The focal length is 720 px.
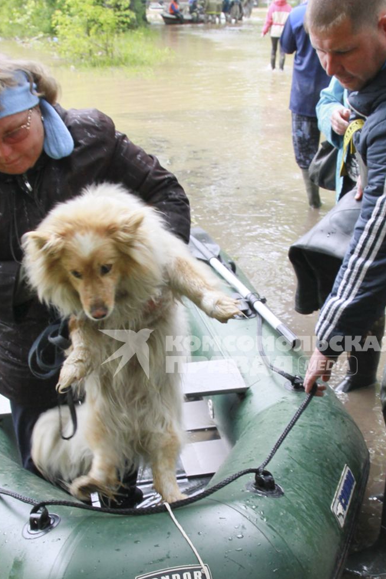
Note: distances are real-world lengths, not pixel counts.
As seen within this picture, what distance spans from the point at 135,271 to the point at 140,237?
0.44 feet

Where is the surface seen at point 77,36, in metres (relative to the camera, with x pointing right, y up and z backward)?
(-2.69, 5.92, -17.93)

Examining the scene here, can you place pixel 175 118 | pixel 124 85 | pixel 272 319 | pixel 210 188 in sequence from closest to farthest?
pixel 272 319 < pixel 210 188 < pixel 175 118 < pixel 124 85

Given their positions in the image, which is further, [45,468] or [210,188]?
[210,188]

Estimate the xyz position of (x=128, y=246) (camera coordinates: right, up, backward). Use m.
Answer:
(-0.23, 0.15, -2.59)

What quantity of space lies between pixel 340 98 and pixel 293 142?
275 centimetres

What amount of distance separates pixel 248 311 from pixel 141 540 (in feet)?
4.45

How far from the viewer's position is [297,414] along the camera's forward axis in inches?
115

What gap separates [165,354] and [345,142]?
4.84 ft

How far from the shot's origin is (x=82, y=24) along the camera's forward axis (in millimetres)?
18082

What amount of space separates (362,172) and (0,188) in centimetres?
144

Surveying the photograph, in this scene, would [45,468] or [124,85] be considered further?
[124,85]

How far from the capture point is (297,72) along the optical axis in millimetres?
6673

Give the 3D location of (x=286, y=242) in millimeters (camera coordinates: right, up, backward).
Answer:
(910, 453, -7022)

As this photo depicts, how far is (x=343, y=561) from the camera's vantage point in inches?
103

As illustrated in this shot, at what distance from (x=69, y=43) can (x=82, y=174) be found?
53.1 feet

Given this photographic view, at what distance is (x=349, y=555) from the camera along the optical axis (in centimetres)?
303

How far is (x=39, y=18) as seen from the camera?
77.9ft

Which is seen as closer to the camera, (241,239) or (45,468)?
(45,468)

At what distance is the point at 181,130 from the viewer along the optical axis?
11.9 m

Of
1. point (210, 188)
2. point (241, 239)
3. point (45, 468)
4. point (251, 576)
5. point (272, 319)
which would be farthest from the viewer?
point (210, 188)

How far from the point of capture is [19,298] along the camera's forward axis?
2.72 meters

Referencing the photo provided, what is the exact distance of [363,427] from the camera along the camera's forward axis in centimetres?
419
